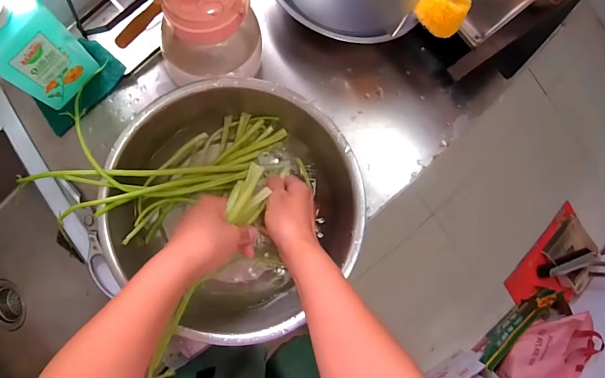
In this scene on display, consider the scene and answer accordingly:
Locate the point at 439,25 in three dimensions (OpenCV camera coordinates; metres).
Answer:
(0.154, -0.175, 0.394)

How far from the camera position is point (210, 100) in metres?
0.51

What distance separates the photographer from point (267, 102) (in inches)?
19.67

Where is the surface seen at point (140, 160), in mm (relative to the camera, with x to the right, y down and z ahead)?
(-215, -38, 503)

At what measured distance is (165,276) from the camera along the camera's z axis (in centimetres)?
32.0

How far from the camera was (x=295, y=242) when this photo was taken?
16.22 inches

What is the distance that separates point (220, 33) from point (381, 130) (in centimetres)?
27.0

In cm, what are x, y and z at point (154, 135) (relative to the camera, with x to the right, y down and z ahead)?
(-19.7, -7.3, 50.8)

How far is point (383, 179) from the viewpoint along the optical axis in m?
0.55

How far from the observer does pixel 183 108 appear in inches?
19.81

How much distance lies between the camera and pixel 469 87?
1.905 ft

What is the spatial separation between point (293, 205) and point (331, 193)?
0.241ft

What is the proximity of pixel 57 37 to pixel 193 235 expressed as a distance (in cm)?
28.1

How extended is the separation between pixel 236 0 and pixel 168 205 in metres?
0.26

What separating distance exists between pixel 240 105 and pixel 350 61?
18.4 cm

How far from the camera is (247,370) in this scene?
58.7 centimetres

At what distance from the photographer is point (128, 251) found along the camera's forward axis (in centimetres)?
43.5
